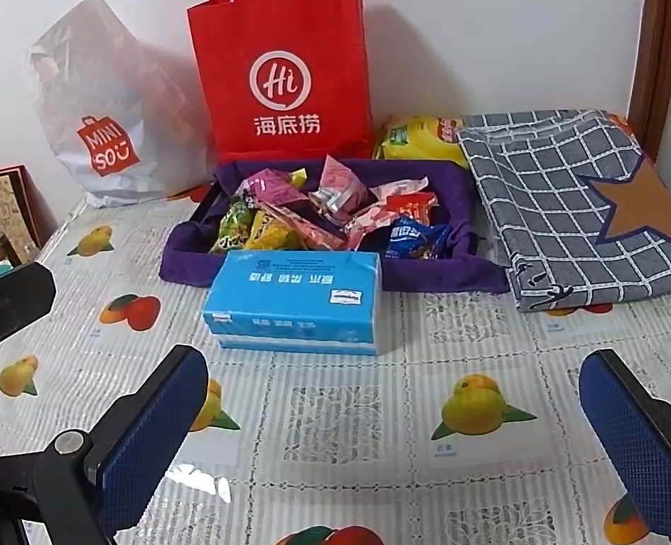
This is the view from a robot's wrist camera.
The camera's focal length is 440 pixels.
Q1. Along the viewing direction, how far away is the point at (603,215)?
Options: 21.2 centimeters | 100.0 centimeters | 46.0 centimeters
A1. 46.0 centimeters

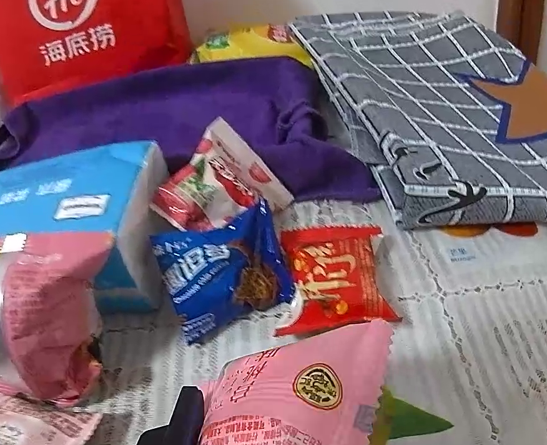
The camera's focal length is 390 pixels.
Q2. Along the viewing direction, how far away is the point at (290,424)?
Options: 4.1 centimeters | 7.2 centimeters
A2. 7.2 centimeters

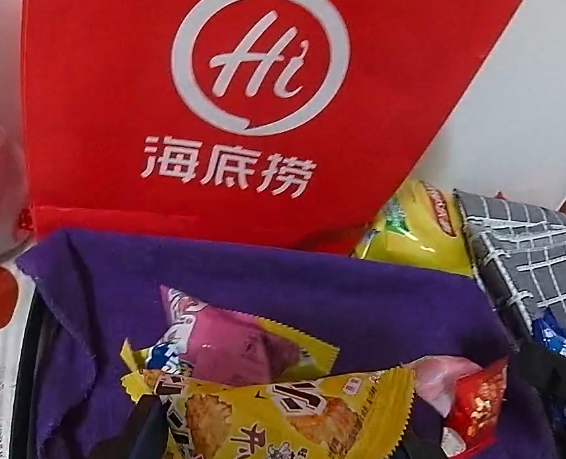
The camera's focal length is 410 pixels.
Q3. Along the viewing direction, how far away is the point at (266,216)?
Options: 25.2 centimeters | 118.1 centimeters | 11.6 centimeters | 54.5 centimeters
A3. 25.2 centimeters

